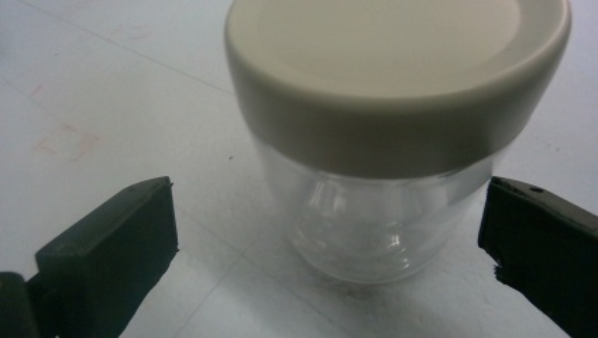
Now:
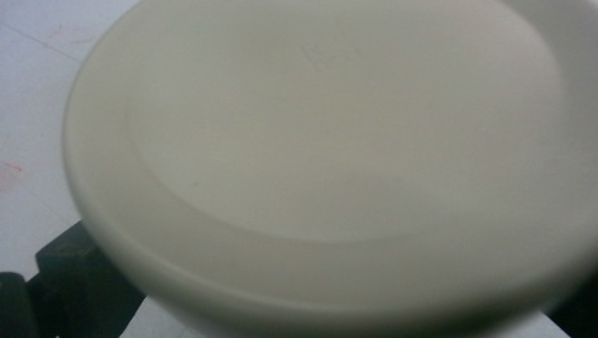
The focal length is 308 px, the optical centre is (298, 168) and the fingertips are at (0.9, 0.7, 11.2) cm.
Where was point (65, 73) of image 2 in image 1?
[127, 63]
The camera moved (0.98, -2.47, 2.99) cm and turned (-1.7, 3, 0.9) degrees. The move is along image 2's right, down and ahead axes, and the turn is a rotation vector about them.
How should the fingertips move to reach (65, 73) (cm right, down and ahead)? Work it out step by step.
Match in image 1: (127, 63)
Lens distortion: small
Without the rotation = (127, 63) rotated by (1.7, -3, -0.9) degrees = (101, 52)
Shift in x = 101 − 65 = 36 px
Pixels from centre = 101 − 298 = -197 px
Depth = (focal length × move right − pixels from centre × move ahead) / shift = (308 × 0.98 − (-197) × 2.99) / 36 = (301.84 − (-589.03)) / 36 = 890.87 / 36 = 24.7 cm
Right of the camera ≈ -18.9 cm
Down from the camera ≈ -7.7 cm
Offset = (right, down, depth) − fingertips = (-18.9, -7.7, 24.7) − (0.9, 0.7, 11.2) = (-19.8, -8.4, 13.5) cm
Between the fingers? no
